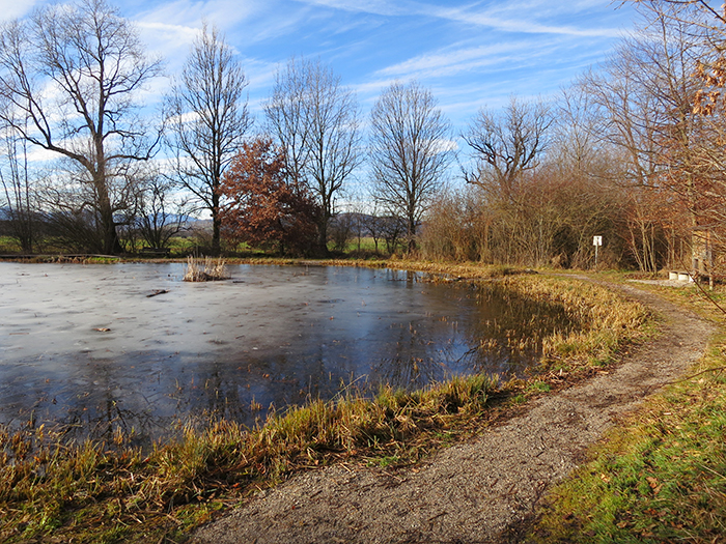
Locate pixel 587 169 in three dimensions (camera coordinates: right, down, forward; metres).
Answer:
(9.73, -4.45, 19.33)

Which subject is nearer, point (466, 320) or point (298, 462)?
point (298, 462)

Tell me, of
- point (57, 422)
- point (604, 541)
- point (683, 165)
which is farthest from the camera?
point (57, 422)

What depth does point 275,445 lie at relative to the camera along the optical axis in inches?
141

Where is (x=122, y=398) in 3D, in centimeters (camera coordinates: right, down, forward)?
(-265, 139, 491)

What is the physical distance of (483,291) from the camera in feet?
46.8

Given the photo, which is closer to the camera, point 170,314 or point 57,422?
point 57,422

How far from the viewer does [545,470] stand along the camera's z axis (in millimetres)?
3088

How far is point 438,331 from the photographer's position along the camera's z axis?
8.55 metres

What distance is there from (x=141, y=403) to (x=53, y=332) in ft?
14.4

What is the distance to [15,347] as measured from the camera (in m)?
6.83

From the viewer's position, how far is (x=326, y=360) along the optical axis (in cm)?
655

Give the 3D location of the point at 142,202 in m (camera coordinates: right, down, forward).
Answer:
(-14.41, -4.54, 29.16)

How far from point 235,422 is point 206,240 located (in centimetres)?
2763

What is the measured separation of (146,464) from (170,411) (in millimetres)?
1229

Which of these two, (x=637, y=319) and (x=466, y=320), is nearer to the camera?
(x=637, y=319)

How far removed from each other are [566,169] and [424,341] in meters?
16.9

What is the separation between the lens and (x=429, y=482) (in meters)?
3.02

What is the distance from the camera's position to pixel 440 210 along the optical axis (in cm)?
2364

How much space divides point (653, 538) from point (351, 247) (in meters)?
31.6

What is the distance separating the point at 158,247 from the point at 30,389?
27.1 metres

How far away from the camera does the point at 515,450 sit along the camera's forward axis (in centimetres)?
346

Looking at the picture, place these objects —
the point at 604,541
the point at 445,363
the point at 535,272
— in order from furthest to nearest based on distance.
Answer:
1. the point at 535,272
2. the point at 445,363
3. the point at 604,541
